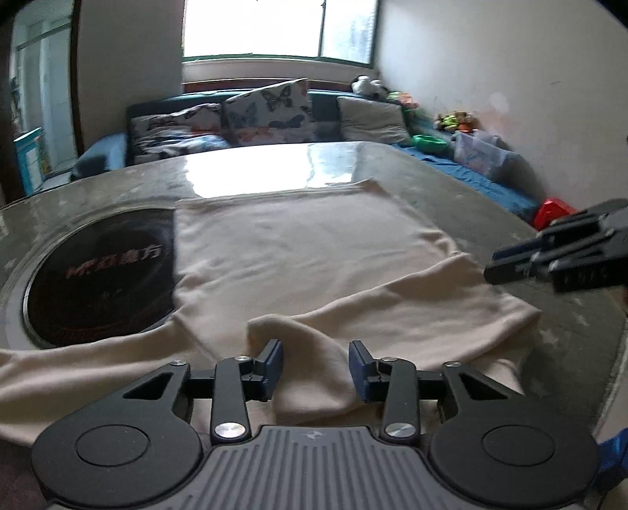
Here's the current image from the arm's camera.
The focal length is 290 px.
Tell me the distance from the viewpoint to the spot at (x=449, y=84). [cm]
194.5 cm

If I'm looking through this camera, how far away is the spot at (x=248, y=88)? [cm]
202.8 cm

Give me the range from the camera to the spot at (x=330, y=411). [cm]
13.7 cm

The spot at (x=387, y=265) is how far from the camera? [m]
0.264 m

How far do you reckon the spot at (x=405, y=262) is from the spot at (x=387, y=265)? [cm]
2.1 cm

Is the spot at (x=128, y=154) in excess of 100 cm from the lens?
Yes

